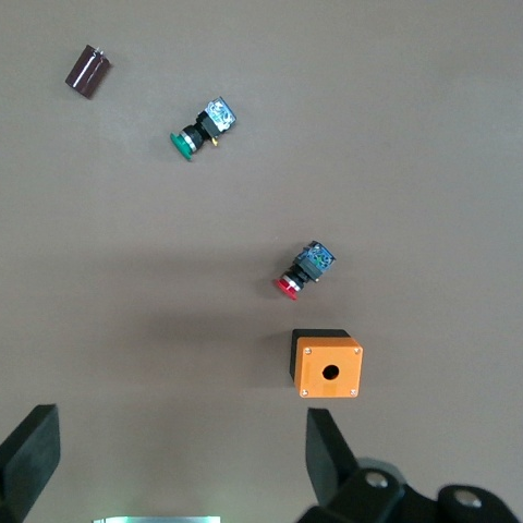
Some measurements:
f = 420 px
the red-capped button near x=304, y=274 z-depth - 550 mm
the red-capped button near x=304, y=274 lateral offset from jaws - Right 132 mm
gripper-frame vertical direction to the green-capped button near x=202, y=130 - Up
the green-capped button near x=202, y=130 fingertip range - 409 mm
